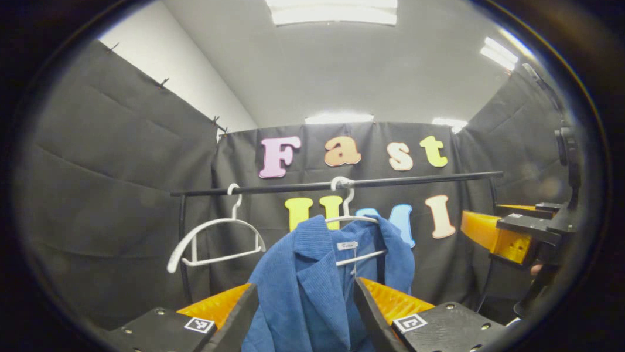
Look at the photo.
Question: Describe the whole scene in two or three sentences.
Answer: A blue jacket on a white hanger and an empty white hanger hang from a dark rail. Behind them, colourful letters are fixed to black cloth, under a pale ceiling with bright lights. Orange-tipped gripper fingers reach in from the bottom, and similar orange parts on dark equipment can be seen at the right.

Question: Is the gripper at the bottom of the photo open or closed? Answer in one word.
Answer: Open

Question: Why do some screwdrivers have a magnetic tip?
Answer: A magnetic tip holds steel screws in place so they are less likely to fall off while being driven.

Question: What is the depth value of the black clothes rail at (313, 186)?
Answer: Approx. 0.44 m.

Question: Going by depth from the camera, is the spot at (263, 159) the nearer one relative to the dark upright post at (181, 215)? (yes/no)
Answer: No.

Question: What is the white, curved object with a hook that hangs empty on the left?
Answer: A clothes hanger

